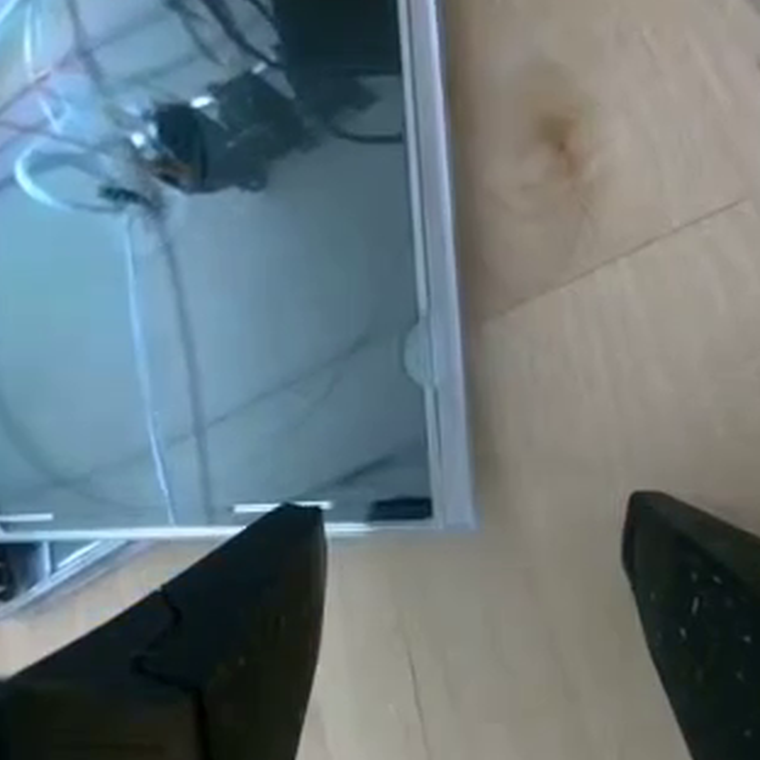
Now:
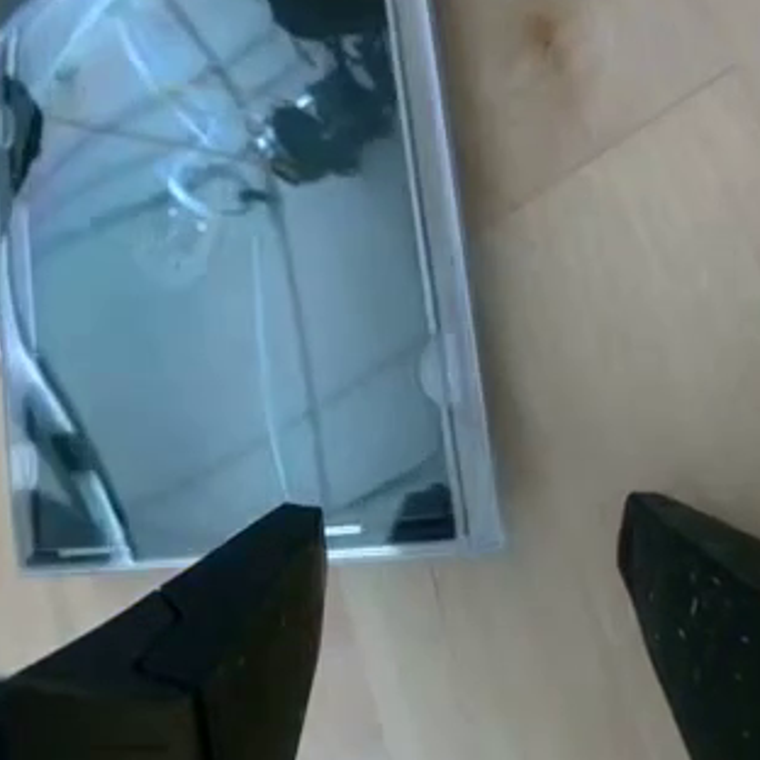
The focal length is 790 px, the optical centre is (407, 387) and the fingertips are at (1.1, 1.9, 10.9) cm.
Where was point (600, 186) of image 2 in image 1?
[608, 288]
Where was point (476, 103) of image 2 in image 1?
[480, 190]
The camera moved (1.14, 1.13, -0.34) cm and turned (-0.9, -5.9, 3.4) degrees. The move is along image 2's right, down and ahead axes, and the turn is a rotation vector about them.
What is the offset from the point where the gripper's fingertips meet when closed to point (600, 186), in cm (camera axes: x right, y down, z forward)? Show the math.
In image 1: (608, 288)
Lens distortion: small
Corrected for the turn = (608, 288) rotated by (0.9, 5.9, -3.4) degrees = (691, 257)
Disparity in x = 691 − 600 = 91 px
Pixels from centre = 691 − 407 = 284 px
Depth = (focal length × move right − pixels from centre × move ahead) / disparity = (790 × 1.14 − 284 × (-0.34)) / 91 = (900.6 − (-96.56)) / 91 = 997.16 / 91 = 11.0 cm
Right of the camera = (x − centre x) × depth / focal length = (600 − 407) × 11.0 / 790 = 2.7 cm
Down from the camera = (y − centre y) × depth / focal length = (186 − 387) × 11.0 / 790 = -2.8 cm
Offset = (right, down, depth) − fingertips = (2.7, -2.8, 11.0) − (1.1, 1.9, 10.9) = (1.6, -4.7, 0.1) cm
If I closed now, would that point be between the fingertips? no
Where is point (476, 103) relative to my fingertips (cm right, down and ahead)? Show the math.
In image 1: (480, 190)
Lens distortion: small
Corrected for the turn = (480, 190) rotated by (0.9, 5.9, -3.4) degrees = (551, 167)
Disparity in x = 551 − 476 = 75 px
Pixels from centre = 551 − 407 = 144 px
Depth = (focal length × move right − pixels from centre × move ahead) / disparity = (790 × 1.14 − 144 × (-0.34)) / 75 = (900.6 − (-48.96)) / 75 = 949.56 / 75 = 12.7 cm
Right of the camera = (x − centre x) × depth / focal length = (476 − 407) × 12.7 / 790 = 1.1 cm
Down from the camera = (y − centre y) × depth / focal length = (103 − 387) × 12.7 / 790 = -4.6 cm
Offset = (right, down, depth) − fingertips = (1.1, -4.6, 12.7) − (1.1, 1.9, 10.9) = (0.0, -6.5, 1.8) cm
If I closed now, would that point be between the fingertips? no
